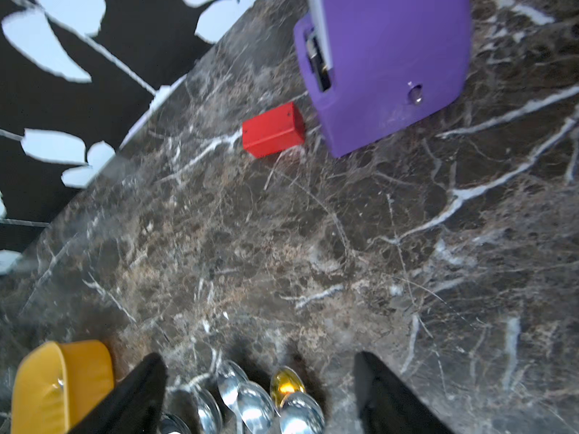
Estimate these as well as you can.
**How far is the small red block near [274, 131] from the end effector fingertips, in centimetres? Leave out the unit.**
19.5

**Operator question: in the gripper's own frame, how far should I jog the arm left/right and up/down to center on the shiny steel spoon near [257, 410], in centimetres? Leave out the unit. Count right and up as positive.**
-0.1, -14.9

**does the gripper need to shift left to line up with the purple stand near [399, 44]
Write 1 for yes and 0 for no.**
0

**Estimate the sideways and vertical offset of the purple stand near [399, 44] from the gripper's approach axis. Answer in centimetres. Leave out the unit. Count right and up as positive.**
7.9, 11.1

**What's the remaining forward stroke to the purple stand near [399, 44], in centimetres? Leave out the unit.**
10.5

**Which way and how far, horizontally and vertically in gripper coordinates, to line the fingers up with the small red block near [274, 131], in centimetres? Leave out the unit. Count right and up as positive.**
1.4, 5.6

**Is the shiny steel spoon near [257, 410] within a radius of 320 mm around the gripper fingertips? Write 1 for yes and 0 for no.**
1

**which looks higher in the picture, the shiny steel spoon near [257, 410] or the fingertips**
the fingertips

